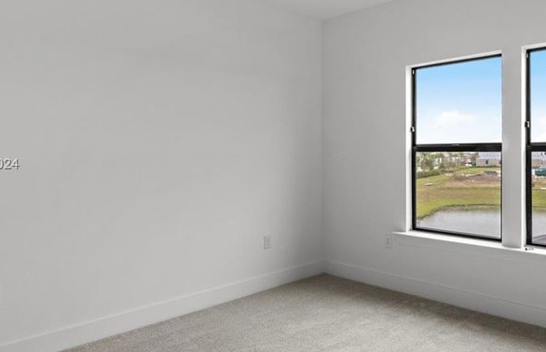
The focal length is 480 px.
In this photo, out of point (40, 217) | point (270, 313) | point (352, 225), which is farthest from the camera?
point (352, 225)

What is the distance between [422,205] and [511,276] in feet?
3.33

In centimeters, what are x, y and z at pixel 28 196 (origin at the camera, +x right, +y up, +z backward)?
(-147, -12, -314)

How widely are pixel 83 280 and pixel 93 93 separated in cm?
126

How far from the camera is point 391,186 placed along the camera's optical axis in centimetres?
425

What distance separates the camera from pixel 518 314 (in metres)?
3.35

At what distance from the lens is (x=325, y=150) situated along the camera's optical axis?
489 cm

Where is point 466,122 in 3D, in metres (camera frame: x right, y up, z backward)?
(1.62, 0.45, -3.81)

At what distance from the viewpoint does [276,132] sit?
448 cm

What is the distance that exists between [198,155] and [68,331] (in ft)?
4.98

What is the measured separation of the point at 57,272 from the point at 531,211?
3331 millimetres

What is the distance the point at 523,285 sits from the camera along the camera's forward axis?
3326mm

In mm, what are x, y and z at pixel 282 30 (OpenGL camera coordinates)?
(112, 1383, -4509)

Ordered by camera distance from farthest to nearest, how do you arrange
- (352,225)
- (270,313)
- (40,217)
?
(352,225) → (270,313) → (40,217)

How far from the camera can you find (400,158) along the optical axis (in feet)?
13.7

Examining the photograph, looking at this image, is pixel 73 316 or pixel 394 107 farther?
pixel 394 107

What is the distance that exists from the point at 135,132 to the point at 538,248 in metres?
3.08

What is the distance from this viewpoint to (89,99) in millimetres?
3375

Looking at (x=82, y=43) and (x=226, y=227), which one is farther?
(x=226, y=227)

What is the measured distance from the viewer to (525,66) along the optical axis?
132 inches

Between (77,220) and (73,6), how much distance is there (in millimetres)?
1405

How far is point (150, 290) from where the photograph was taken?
145 inches
